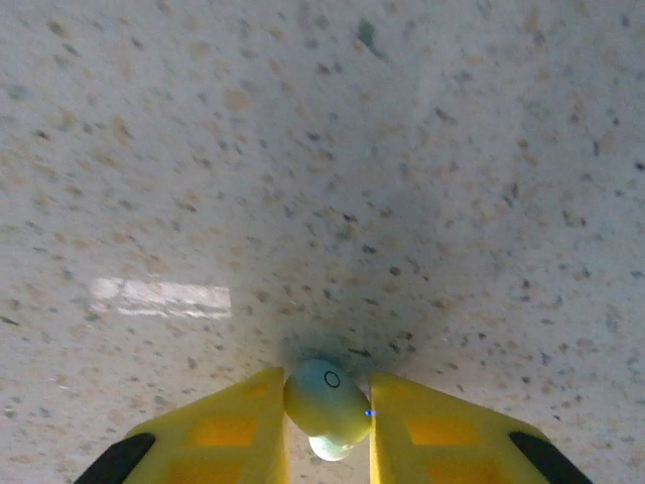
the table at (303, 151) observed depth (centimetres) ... 7.8
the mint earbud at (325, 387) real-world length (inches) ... 0.9
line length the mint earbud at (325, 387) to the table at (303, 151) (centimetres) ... 5.1
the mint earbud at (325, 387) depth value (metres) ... 0.088
